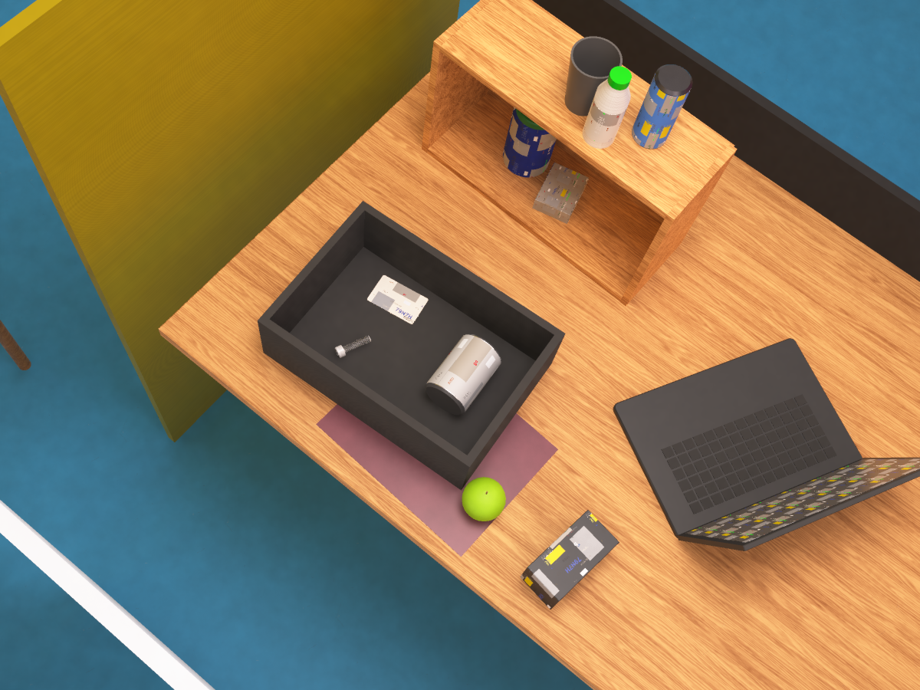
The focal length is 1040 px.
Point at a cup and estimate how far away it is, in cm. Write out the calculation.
Pixel: (592, 63)
Edge pixels: (565, 102), (608, 39)
Apparent span = sqrt((608 - 565)^2 + (102 - 39)^2) = 76 px
Real span: about 10.6 cm
Distance from the camera = focal length * real span / apparent span = 1040 * 10.6 / 76 = 145.1 cm
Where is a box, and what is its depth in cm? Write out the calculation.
Pixel: (560, 192)
Edge pixels: (549, 215), (571, 170)
Apparent span = sqrt((571 - 549)^2 + (215 - 170)^2) = 50 px
Real span: about 9.0 cm
Distance from the camera = focal length * real span / apparent span = 1040 * 9.0 / 50 = 187.2 cm
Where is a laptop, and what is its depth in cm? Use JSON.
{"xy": [750, 451], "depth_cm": 164.4}
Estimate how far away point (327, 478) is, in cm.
236.2
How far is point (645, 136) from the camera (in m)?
1.499
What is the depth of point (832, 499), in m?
1.452
